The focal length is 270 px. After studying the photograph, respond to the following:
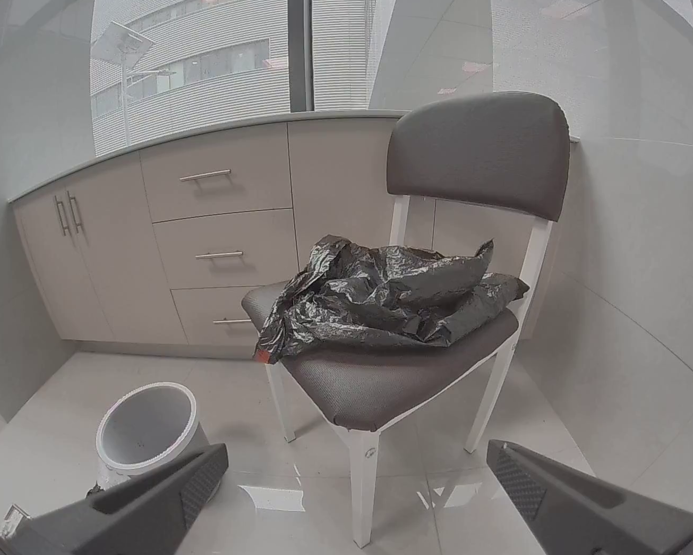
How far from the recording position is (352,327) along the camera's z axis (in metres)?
0.308

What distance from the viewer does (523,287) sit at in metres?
0.409

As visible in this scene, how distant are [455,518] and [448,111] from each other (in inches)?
32.95

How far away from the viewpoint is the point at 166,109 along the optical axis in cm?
108.2

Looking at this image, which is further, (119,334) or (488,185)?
(119,334)

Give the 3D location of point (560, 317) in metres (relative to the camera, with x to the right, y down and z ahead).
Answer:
(0.656, 0.106, 0.703)

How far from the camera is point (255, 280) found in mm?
806

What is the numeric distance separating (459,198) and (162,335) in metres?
1.042

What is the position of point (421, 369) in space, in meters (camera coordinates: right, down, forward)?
(0.082, 0.099, 0.282)

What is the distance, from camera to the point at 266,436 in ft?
2.223

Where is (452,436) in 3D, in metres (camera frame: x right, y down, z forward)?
(0.295, 0.434, 0.657)

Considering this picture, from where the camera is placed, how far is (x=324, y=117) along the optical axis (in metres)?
0.626

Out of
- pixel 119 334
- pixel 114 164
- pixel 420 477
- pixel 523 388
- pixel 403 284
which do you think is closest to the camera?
pixel 403 284

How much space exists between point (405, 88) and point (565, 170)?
0.923 meters

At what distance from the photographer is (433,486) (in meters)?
0.525

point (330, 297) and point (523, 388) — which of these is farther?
point (523, 388)

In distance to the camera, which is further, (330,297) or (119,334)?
(119,334)

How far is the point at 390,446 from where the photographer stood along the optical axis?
0.645 m

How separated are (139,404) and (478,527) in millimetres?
820

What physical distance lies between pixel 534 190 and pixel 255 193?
0.632 meters

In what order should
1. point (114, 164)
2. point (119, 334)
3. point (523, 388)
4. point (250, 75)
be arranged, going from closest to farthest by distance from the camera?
point (114, 164) < point (523, 388) < point (119, 334) < point (250, 75)

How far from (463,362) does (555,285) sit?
0.666 meters

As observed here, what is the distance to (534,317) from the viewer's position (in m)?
0.818
